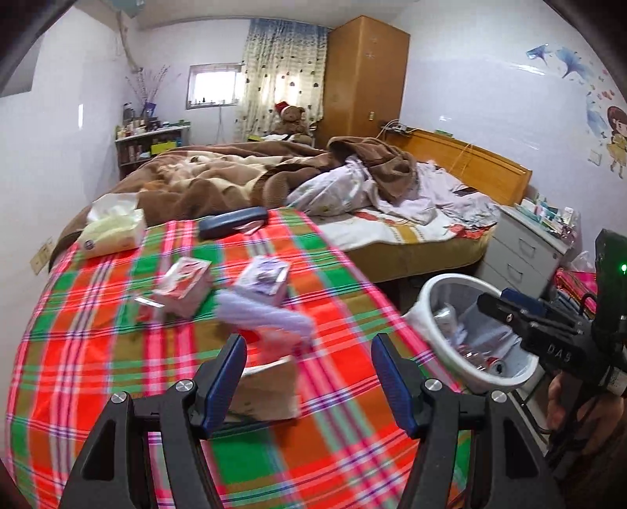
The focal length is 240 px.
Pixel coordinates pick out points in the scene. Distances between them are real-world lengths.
The segment joining the point at (214,219) and the point at (145,170) has a length of 82 cm.
The range from the camera to the point at (281,117) is 221 cm.
Judging by eye, the point at (437,137) is 147 cm from the camera.
The distance separating the point at (285,442) and the point at (281,117) is roughly 278 cm.
Between the point at (214,219) and the point at (145,170), the lens is nearest to the point at (214,219).
